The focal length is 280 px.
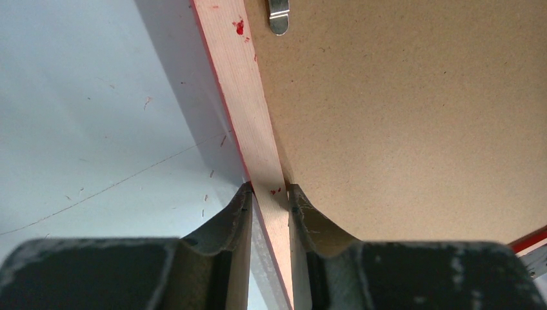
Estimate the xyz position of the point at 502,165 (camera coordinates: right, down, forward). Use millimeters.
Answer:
(176, 8, 213)

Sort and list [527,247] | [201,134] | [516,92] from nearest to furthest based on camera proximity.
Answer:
1. [201,134]
2. [516,92]
3. [527,247]

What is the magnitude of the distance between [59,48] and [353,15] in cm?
11.6

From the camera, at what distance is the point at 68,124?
108 millimetres

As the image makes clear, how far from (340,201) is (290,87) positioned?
0.278ft

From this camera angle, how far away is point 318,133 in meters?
0.148

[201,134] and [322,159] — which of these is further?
[322,159]

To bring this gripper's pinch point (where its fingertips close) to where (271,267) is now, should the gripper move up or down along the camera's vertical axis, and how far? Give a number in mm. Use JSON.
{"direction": "down", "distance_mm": 58}

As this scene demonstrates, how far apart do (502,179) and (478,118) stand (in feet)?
0.260

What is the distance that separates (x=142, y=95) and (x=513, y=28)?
198 millimetres

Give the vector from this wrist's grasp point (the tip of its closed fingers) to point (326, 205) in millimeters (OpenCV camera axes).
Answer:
(34, 12, 26)

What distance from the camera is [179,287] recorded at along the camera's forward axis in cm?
4.1

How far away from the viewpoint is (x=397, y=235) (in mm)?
215

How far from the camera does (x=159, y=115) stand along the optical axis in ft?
0.391

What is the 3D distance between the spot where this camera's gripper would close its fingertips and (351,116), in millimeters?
59

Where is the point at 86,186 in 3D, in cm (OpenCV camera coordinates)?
(-8.5, 1.4, 12.4)

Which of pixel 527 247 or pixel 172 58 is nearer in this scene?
pixel 172 58

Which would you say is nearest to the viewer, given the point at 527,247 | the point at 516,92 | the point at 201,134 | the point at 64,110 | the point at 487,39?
the point at 64,110

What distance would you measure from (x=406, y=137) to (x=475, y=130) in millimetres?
58

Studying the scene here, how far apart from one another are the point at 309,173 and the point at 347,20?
0.080 metres

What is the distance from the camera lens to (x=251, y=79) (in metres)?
0.117

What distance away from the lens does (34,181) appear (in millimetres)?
115

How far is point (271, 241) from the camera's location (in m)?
0.166

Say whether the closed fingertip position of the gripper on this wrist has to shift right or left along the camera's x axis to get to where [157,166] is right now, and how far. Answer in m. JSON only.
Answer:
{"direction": "left", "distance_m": 0.054}

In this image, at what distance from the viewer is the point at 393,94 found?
151 mm

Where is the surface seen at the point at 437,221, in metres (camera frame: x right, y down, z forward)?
(0.130, 0.054, 0.223)

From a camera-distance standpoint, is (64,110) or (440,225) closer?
(64,110)
